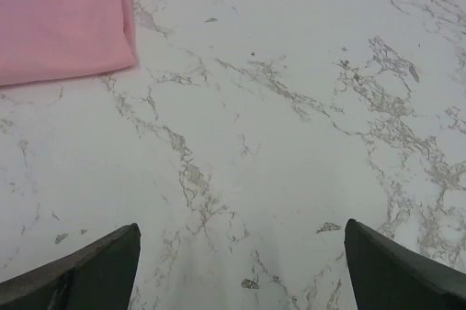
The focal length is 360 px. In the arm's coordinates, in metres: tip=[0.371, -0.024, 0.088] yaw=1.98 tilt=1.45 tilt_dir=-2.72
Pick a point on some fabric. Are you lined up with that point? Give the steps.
Fabric: pixel (24, 23)
Going straight down, the gripper lands at: (247, 287)
Error right in the picture ≈ -0.188 m
Error up in the picture ≈ 0.215 m
Picture right, in the arm's axes = (cos(yaw), sin(yaw)) = (cos(1.98), sin(1.98)) = (-0.398, 0.917)
Picture up, in the arm's axes = (-sin(yaw), cos(yaw)) = (-0.917, -0.398)
Move = error right × picture right + error up × picture up = -0.188 × (-0.398, 0.917) + 0.215 × (-0.917, -0.398) = (-0.122, -0.258) m
Goal = tip + move = (0.371, -0.024) + (-0.122, -0.258) = (0.249, -0.282) m
Distance to move = √((-0.122)² + (-0.258)²) = 0.285 m
Lined up (within 0.02 m)? 0.285 ≥ 0.02, so no
